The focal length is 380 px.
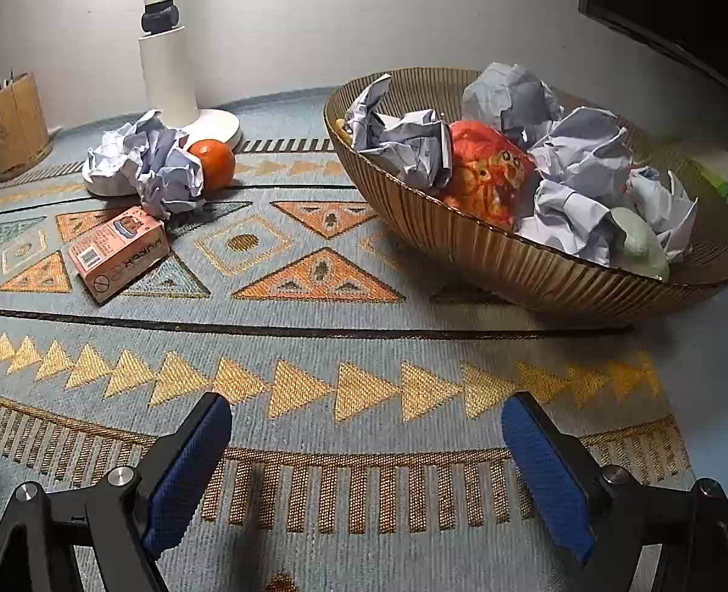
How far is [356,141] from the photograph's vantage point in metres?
0.150

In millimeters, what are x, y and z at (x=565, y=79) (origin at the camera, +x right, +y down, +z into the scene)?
(230, -246, 331)

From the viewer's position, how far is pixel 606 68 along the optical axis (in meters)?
0.310

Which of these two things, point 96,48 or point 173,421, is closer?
point 173,421

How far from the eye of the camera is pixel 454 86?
0.918 feet

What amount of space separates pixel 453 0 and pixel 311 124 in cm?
19.9

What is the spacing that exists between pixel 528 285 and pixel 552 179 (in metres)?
0.091

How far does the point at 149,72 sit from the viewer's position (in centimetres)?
26.0

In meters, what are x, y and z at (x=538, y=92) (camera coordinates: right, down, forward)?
(0.107, -0.124, 0.187)

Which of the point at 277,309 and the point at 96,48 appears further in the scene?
the point at 96,48

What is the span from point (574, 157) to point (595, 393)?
118mm

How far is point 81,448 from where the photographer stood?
0.119 m

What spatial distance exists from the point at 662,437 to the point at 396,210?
16.8 centimetres

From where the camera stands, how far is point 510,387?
15.4cm

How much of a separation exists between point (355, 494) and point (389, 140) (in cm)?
14.9

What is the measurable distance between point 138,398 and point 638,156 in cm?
37.2

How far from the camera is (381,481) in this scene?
125 mm

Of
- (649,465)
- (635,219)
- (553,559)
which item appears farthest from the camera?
(635,219)

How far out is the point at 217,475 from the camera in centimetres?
12.2

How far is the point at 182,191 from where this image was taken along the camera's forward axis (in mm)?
210

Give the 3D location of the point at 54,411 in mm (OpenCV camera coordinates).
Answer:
(-148, 55, 128)

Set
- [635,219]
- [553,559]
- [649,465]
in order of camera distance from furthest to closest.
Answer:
1. [635,219]
2. [649,465]
3. [553,559]

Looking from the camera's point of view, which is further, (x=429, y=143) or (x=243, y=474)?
(x=429, y=143)
